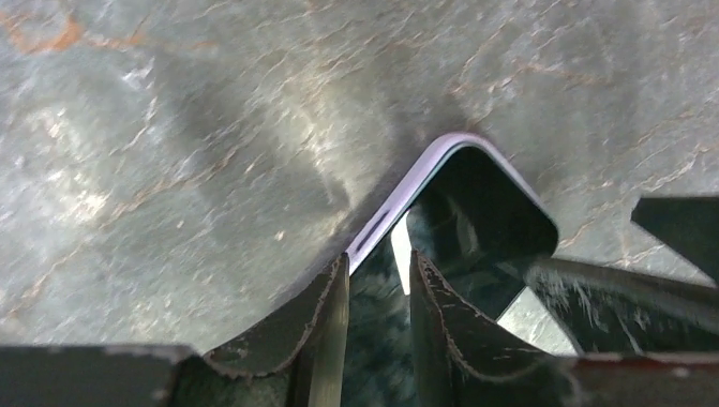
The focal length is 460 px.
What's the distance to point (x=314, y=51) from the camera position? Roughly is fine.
about 16 cm
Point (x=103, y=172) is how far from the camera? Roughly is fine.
about 15 cm
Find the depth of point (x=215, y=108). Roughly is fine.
about 15 cm
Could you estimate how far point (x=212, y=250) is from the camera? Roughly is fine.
about 16 cm
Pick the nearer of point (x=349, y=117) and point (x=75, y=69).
point (x=75, y=69)
